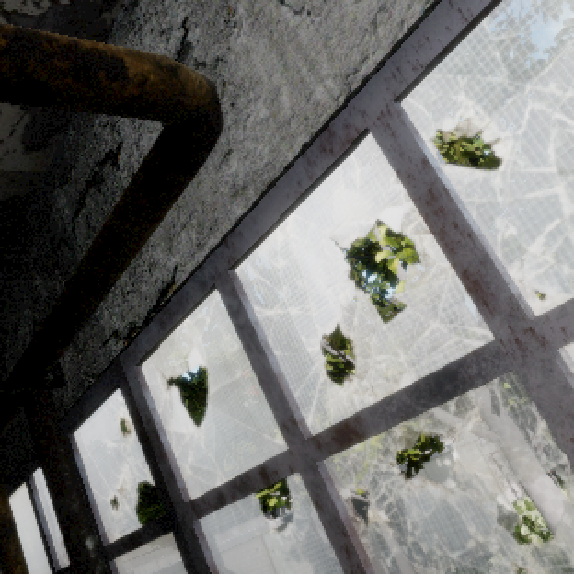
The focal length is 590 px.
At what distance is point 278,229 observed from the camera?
323cm

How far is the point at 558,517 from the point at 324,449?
6.49 metres

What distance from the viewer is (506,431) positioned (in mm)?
8567

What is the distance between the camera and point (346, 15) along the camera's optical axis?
8.88ft

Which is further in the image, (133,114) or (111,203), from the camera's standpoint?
(111,203)

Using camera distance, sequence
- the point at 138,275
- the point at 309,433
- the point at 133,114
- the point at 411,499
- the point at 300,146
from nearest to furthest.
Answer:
the point at 133,114, the point at 300,146, the point at 309,433, the point at 138,275, the point at 411,499

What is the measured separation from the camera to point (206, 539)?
3.83 m

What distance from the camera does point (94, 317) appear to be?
4481 millimetres

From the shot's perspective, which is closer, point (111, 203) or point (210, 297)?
point (210, 297)

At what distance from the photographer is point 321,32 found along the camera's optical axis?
9.20 ft

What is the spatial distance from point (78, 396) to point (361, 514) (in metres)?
16.5

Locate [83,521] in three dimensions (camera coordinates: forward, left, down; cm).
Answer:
(203, 76, 87)

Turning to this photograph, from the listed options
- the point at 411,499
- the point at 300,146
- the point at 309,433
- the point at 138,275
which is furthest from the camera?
the point at 411,499

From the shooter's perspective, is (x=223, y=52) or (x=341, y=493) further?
(x=223, y=52)

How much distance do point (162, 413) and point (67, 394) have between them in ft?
4.35

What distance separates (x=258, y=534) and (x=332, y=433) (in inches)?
508

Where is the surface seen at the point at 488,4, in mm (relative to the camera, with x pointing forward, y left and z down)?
(2352, -692, -1002)

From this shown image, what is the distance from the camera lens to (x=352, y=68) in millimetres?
2702

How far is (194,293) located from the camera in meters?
3.64

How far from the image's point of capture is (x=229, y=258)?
11.1 ft

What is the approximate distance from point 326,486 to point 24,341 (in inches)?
151

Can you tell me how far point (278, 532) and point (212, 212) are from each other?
1353 centimetres

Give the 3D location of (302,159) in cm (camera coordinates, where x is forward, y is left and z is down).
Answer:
(298, -5, -61)
